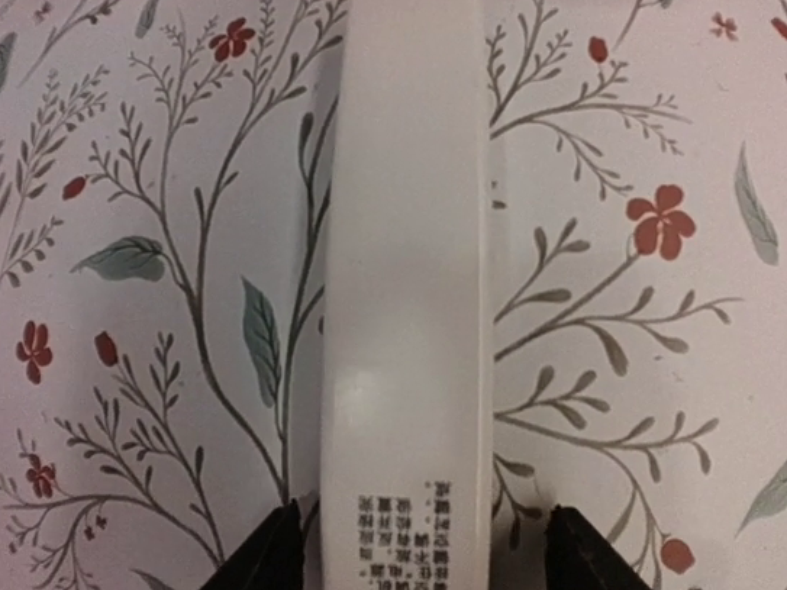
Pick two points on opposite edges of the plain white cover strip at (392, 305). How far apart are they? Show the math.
True size ≈ 2.5 cm
Edges: (328, 305), (486, 305)
Apparent size = 486 - 328 = 158 px
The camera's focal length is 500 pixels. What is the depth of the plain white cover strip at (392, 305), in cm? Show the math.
Depth = focal length · true size / apparent size = 500 · 2.5 / 158 = 7.9 cm
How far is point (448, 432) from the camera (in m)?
0.074
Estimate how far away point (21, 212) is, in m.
0.117
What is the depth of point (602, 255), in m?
0.104
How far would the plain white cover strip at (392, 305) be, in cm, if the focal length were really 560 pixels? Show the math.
Depth = focal length · true size / apparent size = 560 · 2.5 / 158 = 8.9 cm
